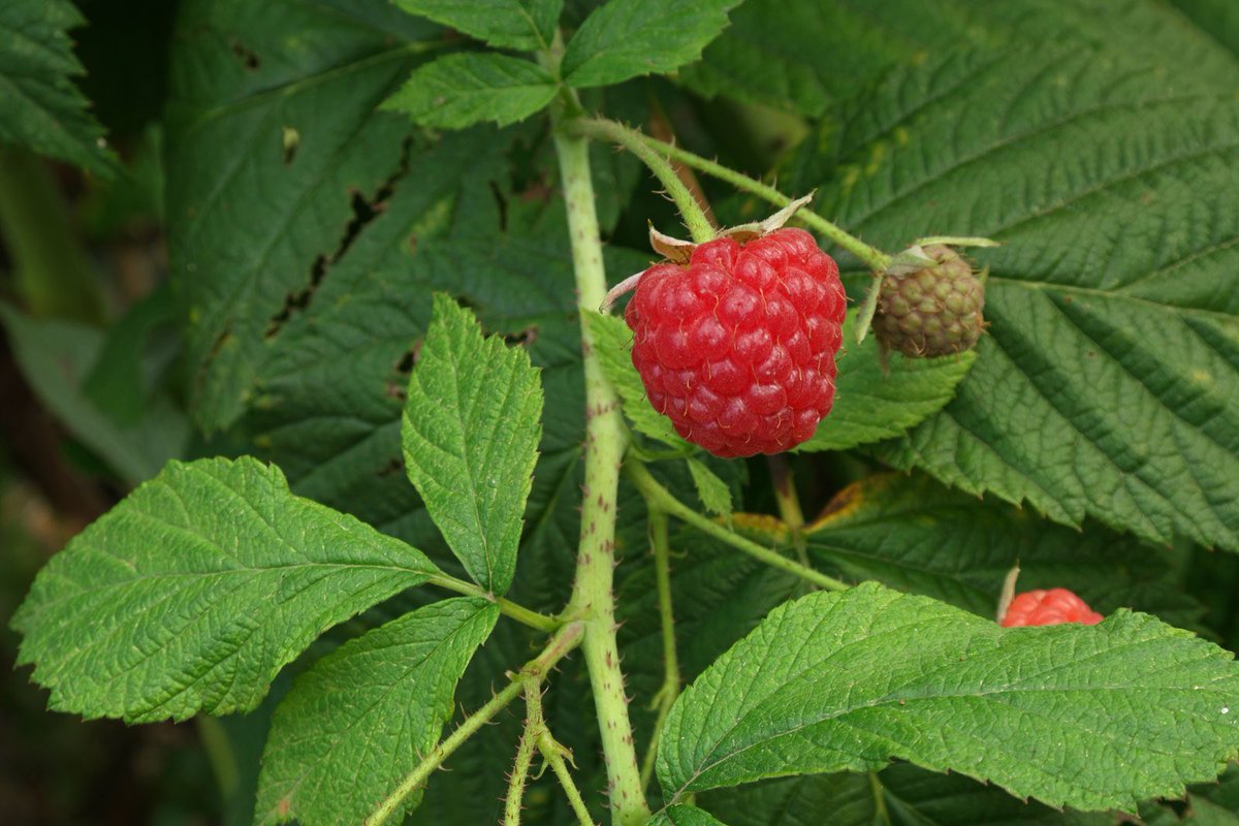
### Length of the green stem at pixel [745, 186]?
roughly 3.1 centimeters

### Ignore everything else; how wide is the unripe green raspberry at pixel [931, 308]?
roughly 1.0 centimeters

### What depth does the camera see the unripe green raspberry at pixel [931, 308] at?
roughly 16.2 centimeters

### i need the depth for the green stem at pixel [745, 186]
roughly 16.9 centimeters

